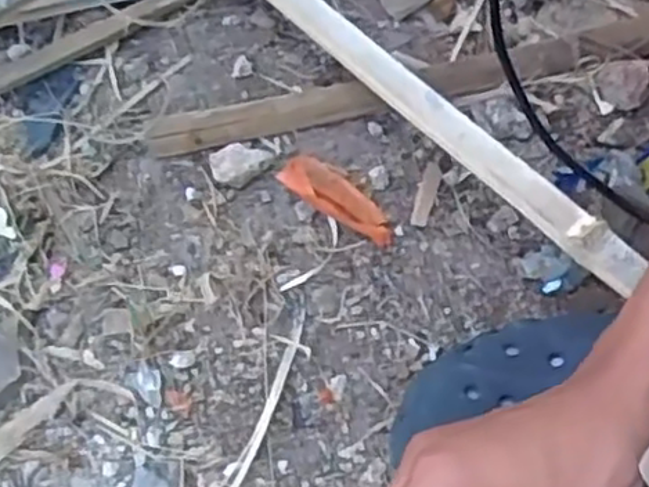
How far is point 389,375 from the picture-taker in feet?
1.669

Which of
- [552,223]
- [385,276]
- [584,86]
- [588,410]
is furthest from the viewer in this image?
[584,86]

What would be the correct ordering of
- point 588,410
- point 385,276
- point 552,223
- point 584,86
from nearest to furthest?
1. point 588,410
2. point 552,223
3. point 385,276
4. point 584,86

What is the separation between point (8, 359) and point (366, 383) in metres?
0.203

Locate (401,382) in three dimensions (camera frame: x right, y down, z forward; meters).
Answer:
(0.046, 0.082, 0.508)

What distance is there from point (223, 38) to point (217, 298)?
204 millimetres

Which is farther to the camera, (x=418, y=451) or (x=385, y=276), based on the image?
(x=385, y=276)

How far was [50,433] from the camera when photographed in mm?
476

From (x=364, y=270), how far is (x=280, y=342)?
6.9 cm

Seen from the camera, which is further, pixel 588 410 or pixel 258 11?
pixel 258 11

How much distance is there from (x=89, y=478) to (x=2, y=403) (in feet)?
0.219

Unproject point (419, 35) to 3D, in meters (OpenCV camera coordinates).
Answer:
(0.067, -0.147, 0.615)

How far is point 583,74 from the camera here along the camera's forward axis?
0.585m

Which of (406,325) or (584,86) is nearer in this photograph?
(406,325)

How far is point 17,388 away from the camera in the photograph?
483 millimetres

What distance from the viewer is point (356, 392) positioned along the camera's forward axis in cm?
50.1

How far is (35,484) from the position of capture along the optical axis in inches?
18.27

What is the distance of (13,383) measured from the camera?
480 mm

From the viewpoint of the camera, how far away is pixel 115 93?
580 millimetres

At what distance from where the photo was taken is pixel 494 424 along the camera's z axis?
0.380 metres

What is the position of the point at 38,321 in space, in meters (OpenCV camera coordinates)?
(-0.169, 0.046, 0.506)

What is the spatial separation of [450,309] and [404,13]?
0.728 feet

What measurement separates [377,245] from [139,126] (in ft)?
0.571
